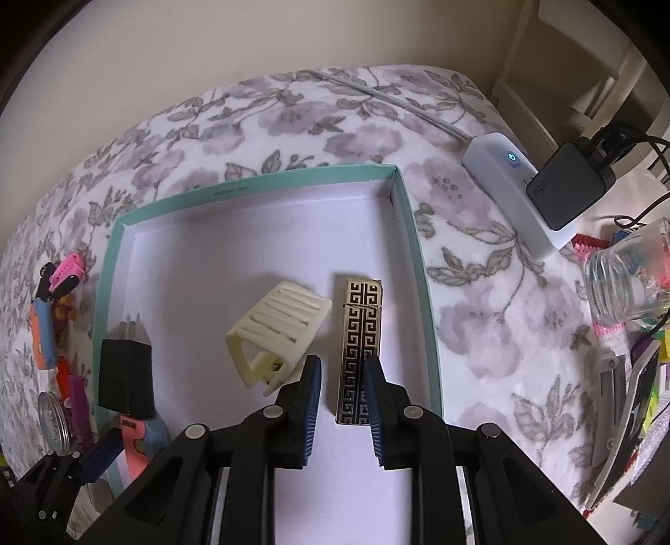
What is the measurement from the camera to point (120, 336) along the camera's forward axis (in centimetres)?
15.1

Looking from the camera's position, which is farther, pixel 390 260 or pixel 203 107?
pixel 203 107

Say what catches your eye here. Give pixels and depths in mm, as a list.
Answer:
- white power strip (515,193): 153 mm
- cream plastic clip (278,330): 116 mm
- gold-and-black patterned lighter (359,348): 131 mm

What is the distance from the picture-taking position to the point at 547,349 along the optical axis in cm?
14.4

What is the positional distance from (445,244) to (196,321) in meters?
0.178

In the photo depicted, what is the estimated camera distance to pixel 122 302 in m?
0.157

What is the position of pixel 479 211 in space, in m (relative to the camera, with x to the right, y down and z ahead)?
(0.111, -0.066, 0.175)

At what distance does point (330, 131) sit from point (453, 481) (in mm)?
248

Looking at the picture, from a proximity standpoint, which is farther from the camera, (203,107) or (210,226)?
(203,107)

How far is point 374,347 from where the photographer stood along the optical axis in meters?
0.131

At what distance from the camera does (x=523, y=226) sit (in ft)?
0.527

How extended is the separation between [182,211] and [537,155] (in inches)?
16.24

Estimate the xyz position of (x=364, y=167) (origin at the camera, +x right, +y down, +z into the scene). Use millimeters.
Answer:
(16, -83, 152)

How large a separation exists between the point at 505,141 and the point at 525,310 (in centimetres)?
14.6

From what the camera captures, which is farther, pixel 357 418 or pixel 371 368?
pixel 357 418

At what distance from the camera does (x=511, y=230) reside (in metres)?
0.170

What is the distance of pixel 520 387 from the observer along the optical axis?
0.138m

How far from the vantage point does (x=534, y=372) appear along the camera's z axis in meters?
0.140
